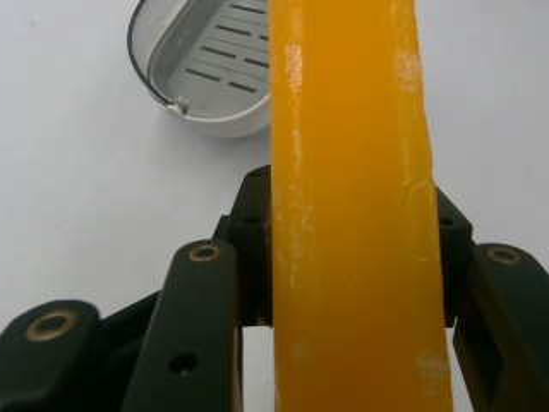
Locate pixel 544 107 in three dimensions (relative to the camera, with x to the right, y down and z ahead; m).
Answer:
(0.172, -0.063, 0.220)

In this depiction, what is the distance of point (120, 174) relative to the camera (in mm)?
235

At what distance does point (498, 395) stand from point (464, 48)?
0.24 metres

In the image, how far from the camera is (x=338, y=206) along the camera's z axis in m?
0.07

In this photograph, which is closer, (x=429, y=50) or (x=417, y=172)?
(x=417, y=172)

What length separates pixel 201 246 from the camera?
8.1 centimetres

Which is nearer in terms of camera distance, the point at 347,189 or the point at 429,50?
the point at 347,189

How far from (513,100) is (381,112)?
203 millimetres

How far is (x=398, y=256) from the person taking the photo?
7.0cm

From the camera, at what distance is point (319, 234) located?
0.237 ft

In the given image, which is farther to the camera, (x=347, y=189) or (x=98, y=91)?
(x=98, y=91)

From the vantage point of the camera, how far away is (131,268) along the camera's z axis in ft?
0.72

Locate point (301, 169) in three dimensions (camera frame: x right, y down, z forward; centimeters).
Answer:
(0.5, -0.7, 7.5)

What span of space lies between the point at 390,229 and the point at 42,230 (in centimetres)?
22.5

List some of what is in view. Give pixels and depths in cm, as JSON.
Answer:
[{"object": "grey oval soap dish", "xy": [203, 72], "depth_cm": 20.2}, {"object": "orange soap bar", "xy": [354, 198], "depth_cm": 7.3}]

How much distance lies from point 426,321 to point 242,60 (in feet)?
0.56

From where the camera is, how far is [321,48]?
0.08 m

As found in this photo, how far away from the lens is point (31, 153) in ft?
0.80
